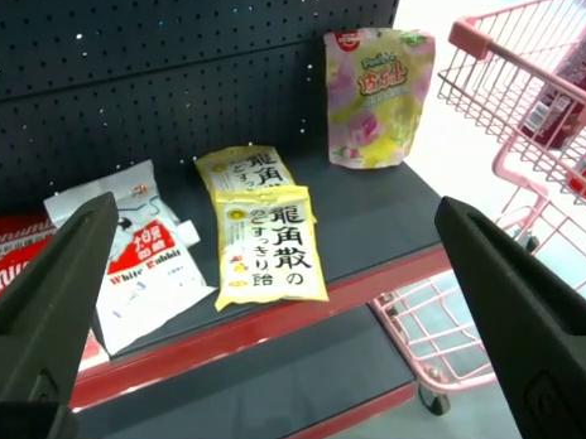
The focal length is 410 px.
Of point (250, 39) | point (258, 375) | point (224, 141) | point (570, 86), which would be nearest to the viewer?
point (570, 86)

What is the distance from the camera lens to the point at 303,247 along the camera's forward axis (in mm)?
525

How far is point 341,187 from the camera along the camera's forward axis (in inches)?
25.56

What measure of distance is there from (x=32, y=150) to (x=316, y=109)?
43.2 centimetres

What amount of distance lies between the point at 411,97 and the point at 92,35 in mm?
449

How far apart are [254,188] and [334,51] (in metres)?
0.222

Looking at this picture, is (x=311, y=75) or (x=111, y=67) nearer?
(x=111, y=67)

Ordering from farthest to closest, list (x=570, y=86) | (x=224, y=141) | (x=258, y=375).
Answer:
1. (x=258, y=375)
2. (x=224, y=141)
3. (x=570, y=86)

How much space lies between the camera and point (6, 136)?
493 mm

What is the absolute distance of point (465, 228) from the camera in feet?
0.391

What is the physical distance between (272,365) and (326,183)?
41.1cm

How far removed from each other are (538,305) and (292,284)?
404mm

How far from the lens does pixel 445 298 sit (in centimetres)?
111.0

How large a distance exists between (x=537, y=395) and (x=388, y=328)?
0.854m

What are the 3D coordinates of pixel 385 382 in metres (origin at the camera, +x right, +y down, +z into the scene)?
(0.185, 0.330, 0.847)

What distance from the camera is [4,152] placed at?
1.652 feet

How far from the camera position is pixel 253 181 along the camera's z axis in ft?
2.002

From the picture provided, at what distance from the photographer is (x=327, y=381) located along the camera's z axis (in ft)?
2.732

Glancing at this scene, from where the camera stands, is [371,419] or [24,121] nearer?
[24,121]

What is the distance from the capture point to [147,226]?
49.6cm

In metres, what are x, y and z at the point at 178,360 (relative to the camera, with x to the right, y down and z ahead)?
(-0.131, 0.162, 0.460)

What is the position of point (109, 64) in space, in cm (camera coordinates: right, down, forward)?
(-23.1, -19.5, 50.1)

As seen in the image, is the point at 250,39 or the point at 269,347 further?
the point at 269,347
